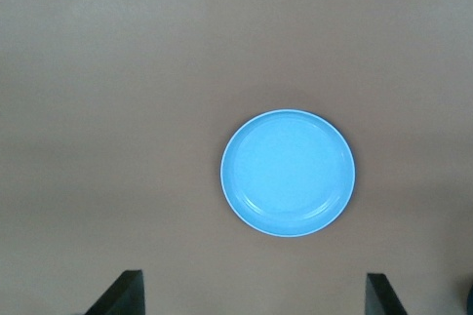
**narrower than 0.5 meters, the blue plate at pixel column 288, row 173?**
yes

